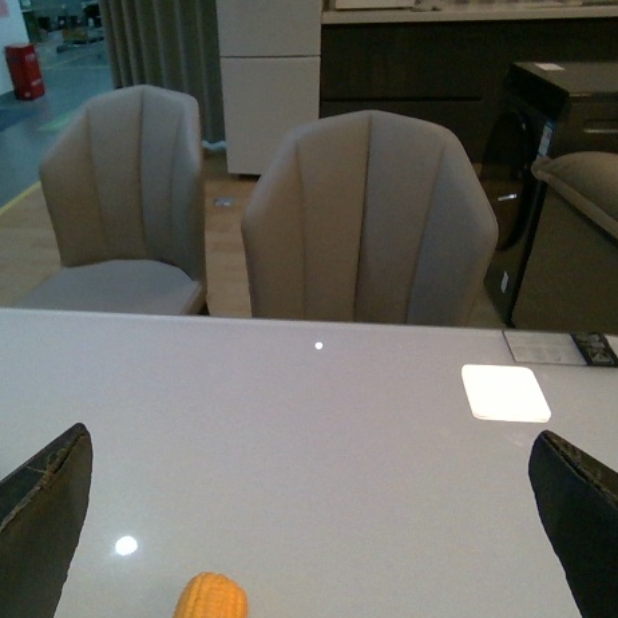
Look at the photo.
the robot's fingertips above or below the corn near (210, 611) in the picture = above
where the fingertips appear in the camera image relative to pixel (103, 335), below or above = below
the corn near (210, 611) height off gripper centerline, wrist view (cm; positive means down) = 29.5
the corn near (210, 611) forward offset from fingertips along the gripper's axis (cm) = 14.9
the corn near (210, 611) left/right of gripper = left
